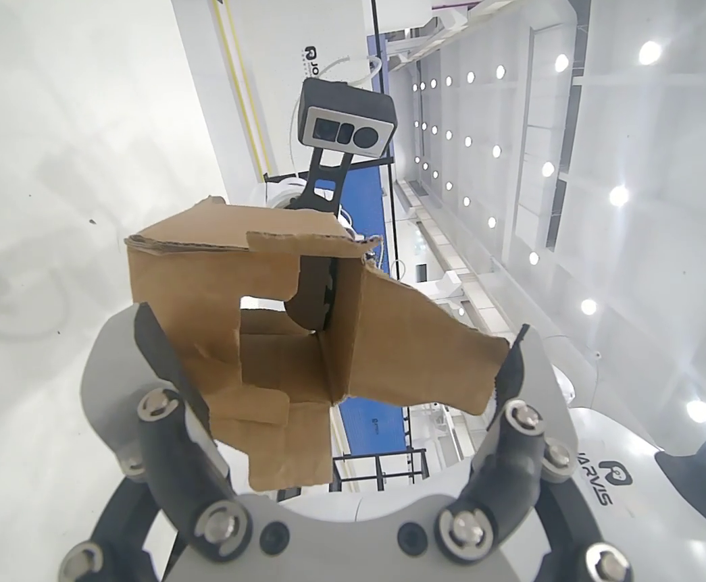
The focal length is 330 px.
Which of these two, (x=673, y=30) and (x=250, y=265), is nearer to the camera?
(x=250, y=265)

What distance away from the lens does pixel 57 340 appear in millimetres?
246

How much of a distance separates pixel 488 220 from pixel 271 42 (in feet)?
16.515

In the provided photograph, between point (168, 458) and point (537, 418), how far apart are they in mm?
86

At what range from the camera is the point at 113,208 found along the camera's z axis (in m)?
0.329

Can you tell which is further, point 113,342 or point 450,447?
point 450,447

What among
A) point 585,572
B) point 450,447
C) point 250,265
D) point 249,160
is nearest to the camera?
point 585,572

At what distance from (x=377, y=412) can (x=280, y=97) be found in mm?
3441

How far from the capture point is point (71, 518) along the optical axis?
0.226m

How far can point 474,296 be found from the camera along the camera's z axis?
622.9 cm

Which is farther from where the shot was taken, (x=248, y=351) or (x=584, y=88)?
(x=584, y=88)

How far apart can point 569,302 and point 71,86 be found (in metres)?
5.506

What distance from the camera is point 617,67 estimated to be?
3438 millimetres

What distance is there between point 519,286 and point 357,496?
5809mm

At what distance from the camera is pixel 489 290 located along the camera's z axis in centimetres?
619.9

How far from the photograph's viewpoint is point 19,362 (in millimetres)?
211

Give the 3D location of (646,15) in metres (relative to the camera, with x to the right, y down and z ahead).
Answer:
(2.902, -2.731, 2.999)

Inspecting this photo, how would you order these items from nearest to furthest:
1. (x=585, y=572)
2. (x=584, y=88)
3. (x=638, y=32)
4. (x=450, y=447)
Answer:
1. (x=585, y=572)
2. (x=638, y=32)
3. (x=584, y=88)
4. (x=450, y=447)

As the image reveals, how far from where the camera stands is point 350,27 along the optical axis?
7.876ft

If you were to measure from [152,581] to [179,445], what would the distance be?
30 mm

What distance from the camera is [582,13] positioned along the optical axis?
145.43 inches

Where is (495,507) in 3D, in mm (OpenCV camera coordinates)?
(28, 42, 59)

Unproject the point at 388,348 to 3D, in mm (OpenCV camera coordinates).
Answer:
(14, 23, 126)
